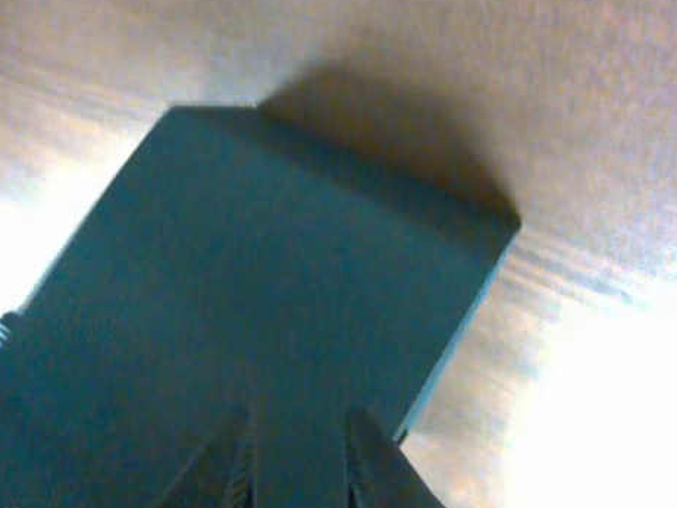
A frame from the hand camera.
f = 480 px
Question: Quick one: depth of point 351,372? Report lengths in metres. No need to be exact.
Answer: 0.20 m

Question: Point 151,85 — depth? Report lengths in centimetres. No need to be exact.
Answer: 39 cm

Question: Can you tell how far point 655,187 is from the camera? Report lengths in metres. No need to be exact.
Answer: 0.25 m

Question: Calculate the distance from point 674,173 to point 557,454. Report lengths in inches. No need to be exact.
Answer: 7 in

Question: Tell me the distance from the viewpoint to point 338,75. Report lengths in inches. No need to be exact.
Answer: 12 in

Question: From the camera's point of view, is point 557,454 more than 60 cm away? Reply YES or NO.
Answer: NO

